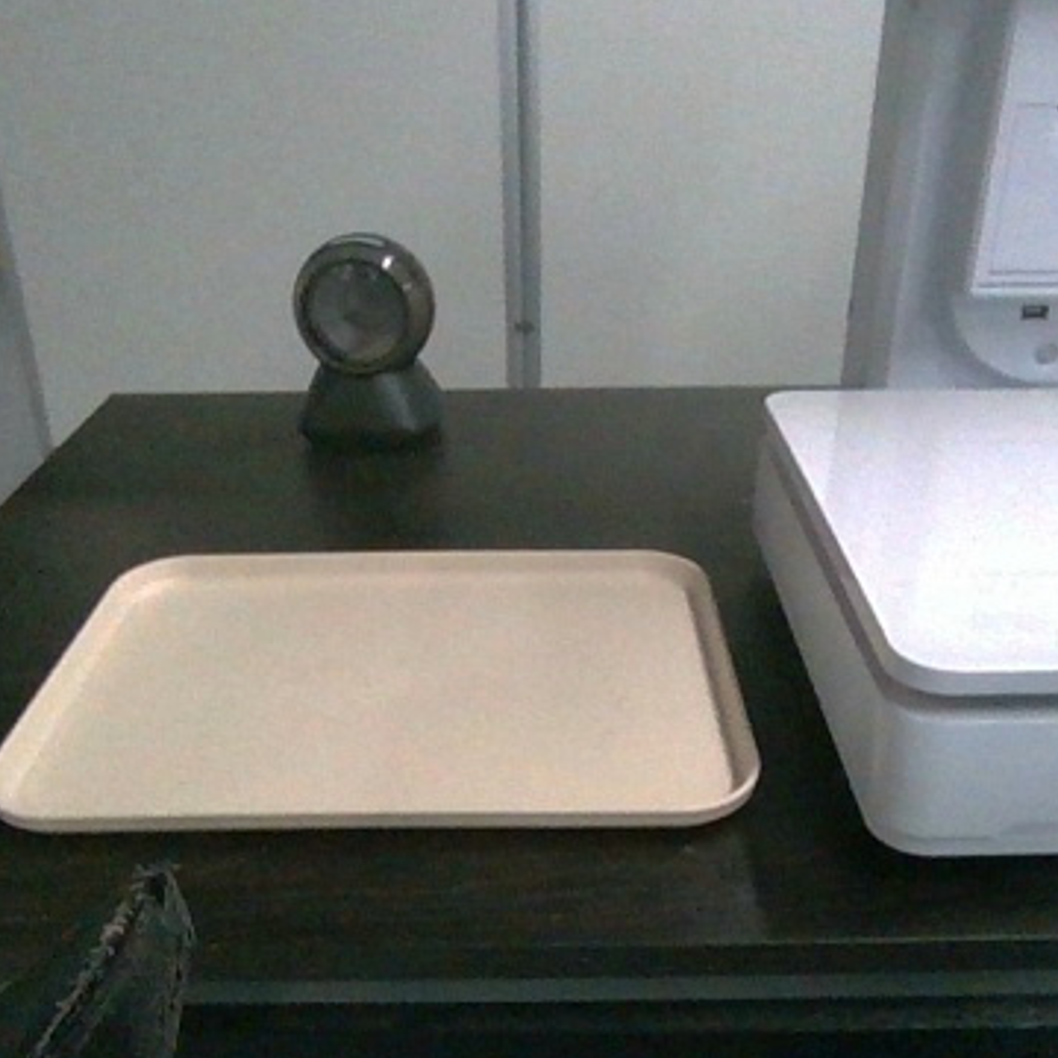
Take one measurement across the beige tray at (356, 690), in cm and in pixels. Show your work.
Real size ≈ 30.4 cm
Endpoints: (35, 694), (735, 687)
Apparent size = √((735 − 35)² + (694 − 687)²) = 700 px
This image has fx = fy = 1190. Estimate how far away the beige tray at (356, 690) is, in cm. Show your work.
Distance = focal length × real size ÷ apparent size = 1190 × 30.4 ÷ 700 = 51.7 cm
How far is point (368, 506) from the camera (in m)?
0.714
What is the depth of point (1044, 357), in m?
0.672
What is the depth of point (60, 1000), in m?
0.081
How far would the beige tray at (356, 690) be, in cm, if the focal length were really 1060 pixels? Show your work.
Distance = focal length × real size ÷ apparent size = 1060 × 30.4 ÷ 700 = 46.0 cm
